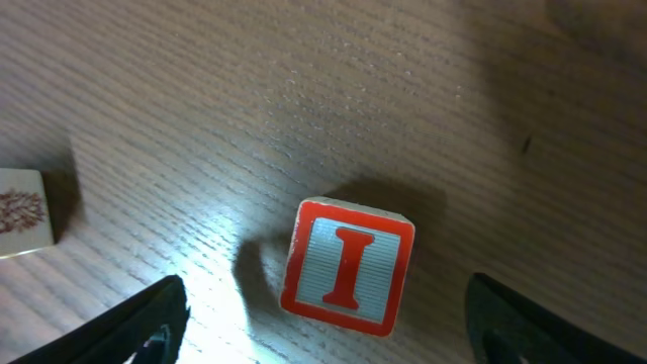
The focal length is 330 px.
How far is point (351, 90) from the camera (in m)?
0.115
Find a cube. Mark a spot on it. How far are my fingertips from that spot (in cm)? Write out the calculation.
Where the fingertips would meet: pixel (319, 301), depth ≈ 9.5 cm
Cube: pixel (351, 246), depth ≈ 8.5 cm
Ahead = object depth - fingertip depth = 8.5 - 9.5 = -1.0 cm
Right of the fingertips ≈ 0.8 cm
Down from the fingertips ≈ -1.8 cm
Distance = sqrt(ahead^2 + right^2 + down^2) = sqrt((-1.0)^2 + 0.8^2 + (-1.8)^2) = 2.2 cm
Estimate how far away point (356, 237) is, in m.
0.085
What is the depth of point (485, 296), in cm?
8.4
